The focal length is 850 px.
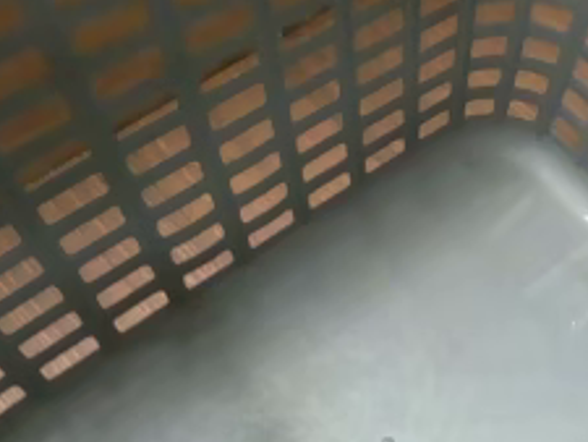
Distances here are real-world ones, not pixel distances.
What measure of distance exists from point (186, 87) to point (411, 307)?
0.16m

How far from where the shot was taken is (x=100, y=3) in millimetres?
280

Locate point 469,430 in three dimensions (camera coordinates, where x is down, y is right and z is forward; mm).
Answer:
(98, 82, 391)

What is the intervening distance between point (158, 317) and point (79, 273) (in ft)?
0.19

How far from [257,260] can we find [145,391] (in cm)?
8.0

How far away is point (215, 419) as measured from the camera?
1.324 ft

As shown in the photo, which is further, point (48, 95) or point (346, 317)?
point (346, 317)

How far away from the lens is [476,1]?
39.4 cm

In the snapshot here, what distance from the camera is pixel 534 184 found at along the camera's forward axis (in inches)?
17.71

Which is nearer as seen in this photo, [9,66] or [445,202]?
[9,66]

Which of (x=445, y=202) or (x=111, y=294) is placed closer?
(x=111, y=294)

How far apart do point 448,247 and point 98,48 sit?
21.3 centimetres

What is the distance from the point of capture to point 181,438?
0.40 meters

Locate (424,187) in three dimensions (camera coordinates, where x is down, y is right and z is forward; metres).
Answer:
(-0.018, 0.071, 0.453)

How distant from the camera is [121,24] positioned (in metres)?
0.29

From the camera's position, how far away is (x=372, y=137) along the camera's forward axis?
427 millimetres

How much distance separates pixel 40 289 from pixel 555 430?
233 mm

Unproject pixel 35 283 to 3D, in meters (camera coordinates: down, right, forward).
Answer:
(0.024, -0.097, 0.356)

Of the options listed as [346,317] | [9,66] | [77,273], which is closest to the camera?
[9,66]

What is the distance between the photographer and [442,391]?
40.1 centimetres

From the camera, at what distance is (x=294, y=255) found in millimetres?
437

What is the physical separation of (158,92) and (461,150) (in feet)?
0.64

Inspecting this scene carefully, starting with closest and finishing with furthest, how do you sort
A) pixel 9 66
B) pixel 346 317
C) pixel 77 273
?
pixel 9 66
pixel 77 273
pixel 346 317
